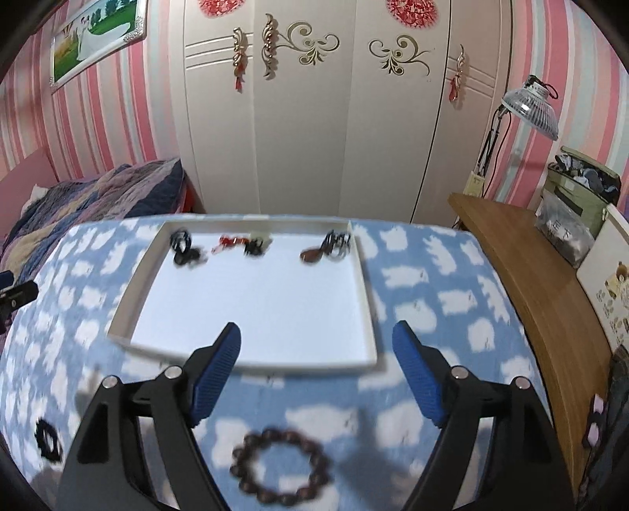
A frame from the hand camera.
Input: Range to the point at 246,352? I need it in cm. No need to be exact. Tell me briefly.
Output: 26 centimetres or so.
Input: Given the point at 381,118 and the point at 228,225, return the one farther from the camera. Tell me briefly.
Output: Probably the point at 381,118.
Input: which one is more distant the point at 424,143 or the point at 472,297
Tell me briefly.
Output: Probably the point at 424,143.
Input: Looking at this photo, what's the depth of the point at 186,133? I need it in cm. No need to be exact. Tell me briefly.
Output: I'd say 91 centimetres.
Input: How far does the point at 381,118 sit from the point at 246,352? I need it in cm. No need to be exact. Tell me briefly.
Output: ~103 centimetres
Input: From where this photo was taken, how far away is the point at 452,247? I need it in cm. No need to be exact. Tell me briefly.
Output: Maybe 41 centimetres.
